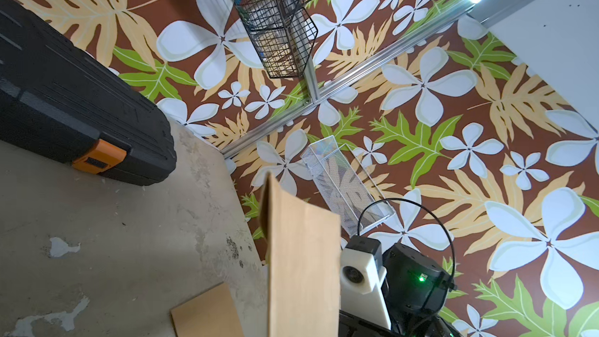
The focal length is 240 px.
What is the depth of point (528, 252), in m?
0.579
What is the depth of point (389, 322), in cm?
24.6
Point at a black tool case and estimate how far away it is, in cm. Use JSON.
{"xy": [20, 85], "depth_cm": 21.5}
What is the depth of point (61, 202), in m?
0.266
